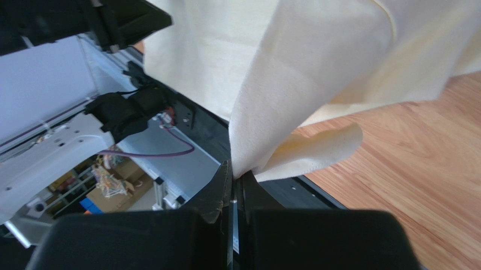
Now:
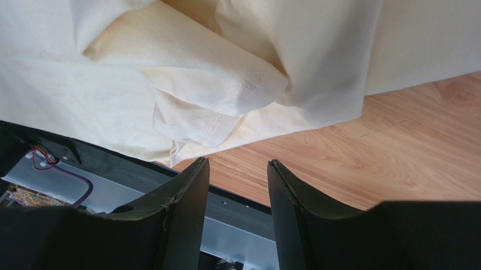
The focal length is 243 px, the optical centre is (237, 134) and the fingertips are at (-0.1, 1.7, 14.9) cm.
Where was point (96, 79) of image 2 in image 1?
[247, 57]
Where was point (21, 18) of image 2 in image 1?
[225, 13]
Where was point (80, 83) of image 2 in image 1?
[234, 59]
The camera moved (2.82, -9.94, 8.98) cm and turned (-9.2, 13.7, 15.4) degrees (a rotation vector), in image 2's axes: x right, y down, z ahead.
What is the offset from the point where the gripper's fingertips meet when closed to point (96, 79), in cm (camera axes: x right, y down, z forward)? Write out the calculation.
In image 1: (247, 57)
Lens distortion: small
Without the rotation = (247, 57) rotated by (9.2, -13.7, -15.4) degrees = (159, 17)
Disparity in x = 159 - 96 = 63 px
Pixels from centre = 159 - 237 = -78 px
Depth = (focal length * move right - pixels from centre * move ahead) / disparity = (243 * 2.82 - (-78) * 8.98) / 63 = (685.26 - (-700.44)) / 63 = 1385.7 / 63 = 22.0 cm
Right of the camera = (x - centre x) * depth / focal length = (96 - 237) * 22.0 / 243 = -12.8 cm
Down from the camera = (y - centre y) * depth / focal length = (79 - 134) * 22.0 / 243 = -5.0 cm
Offset = (right, down, depth) - fingertips = (-12.8, -5.0, 22.0) - (-0.1, 1.7, 14.9) = (-12.7, -6.7, 7.1) cm
Between the fingers? no
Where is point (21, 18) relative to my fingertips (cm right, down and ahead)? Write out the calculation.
In image 1: (225, 13)
Lens distortion: small
Without the rotation = (225, 13) rotated by (9.2, -13.7, -15.4) degrees = (117, -32)
Disparity in x = 117 - 21 = 96 px
Pixels from centre = 117 - 237 = -120 px
Depth = (focal length * move right - pixels from centre * move ahead) / disparity = (243 * 2.82 - (-120) * 8.98) / 96 = (685.26 - (-1077.6)) / 96 = 1762.86 / 96 = 18.4 cm
Right of the camera = (x - centre x) * depth / focal length = (21 - 237) * 18.4 / 243 = -16.4 cm
Down from the camera = (y - centre y) * depth / focal length = (18 - 134) * 18.4 / 243 = -8.8 cm
Offset = (right, down, depth) - fingertips = (-16.4, -8.8, 18.4) - (-0.1, 1.7, 14.9) = (-16.3, -10.5, 3.5) cm
Between the fingers? no
